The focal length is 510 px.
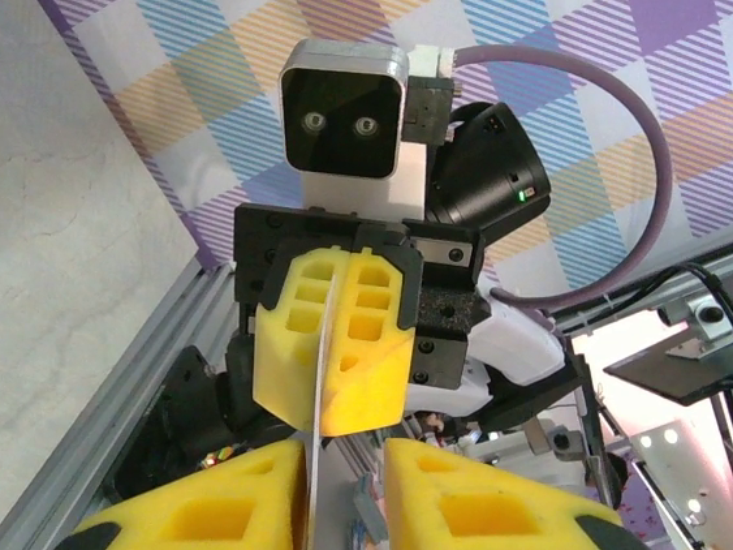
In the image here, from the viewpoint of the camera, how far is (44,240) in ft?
1.312

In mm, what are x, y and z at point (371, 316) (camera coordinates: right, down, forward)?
(1, 12, 157)

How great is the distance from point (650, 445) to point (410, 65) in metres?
4.509

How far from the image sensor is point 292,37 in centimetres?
62.1

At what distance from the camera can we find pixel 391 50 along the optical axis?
0.175 meters

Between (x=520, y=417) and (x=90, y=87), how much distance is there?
59.2 centimetres

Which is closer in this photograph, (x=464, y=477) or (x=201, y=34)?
(x=464, y=477)

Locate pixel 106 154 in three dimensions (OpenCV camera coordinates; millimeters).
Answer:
(-285, -132, 542)

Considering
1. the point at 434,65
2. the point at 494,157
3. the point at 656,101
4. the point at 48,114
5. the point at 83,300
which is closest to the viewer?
the point at 434,65

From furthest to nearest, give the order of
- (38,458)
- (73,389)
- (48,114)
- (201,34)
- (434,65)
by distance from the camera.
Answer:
(201,34), (48,114), (73,389), (38,458), (434,65)

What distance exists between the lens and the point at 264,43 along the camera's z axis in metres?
0.623

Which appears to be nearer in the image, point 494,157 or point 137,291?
point 494,157

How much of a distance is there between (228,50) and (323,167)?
0.518m

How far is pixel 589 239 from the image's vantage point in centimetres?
73.0

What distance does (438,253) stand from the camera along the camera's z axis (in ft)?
0.696

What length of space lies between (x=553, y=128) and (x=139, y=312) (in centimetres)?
54.6

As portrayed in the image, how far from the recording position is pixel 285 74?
0.552 ft

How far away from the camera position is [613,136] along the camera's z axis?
0.675 metres

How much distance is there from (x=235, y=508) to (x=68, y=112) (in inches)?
21.96

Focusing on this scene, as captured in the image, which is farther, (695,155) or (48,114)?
(695,155)

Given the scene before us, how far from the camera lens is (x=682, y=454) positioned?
3.918 meters

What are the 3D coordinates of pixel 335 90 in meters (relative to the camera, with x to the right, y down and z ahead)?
(-0.011, -0.062, 0.170)

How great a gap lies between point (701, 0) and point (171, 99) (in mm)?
652
